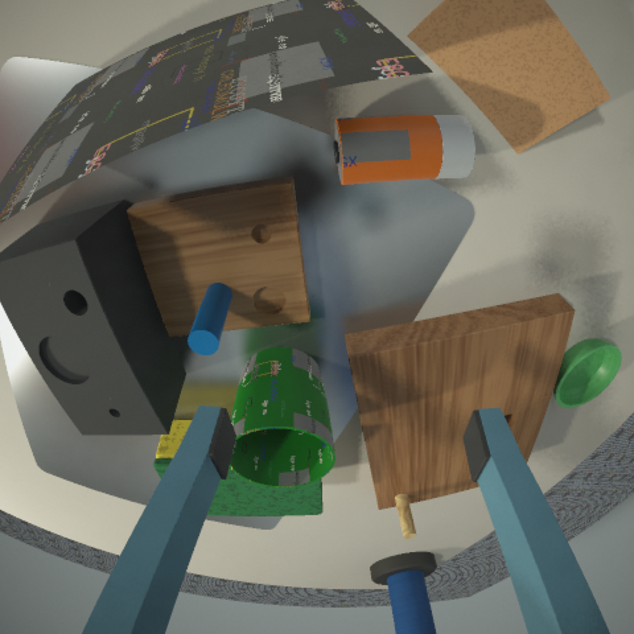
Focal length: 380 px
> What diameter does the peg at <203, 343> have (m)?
0.012 m
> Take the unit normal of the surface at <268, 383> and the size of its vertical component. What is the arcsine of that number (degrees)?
3°
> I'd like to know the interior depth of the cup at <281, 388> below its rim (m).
0.054 m
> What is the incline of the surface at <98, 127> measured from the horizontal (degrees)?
66°
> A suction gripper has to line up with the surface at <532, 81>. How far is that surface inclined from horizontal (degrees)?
27°
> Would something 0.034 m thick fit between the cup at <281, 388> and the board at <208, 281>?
no
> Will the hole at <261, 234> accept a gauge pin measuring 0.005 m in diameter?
yes
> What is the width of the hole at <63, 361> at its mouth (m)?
0.028 m
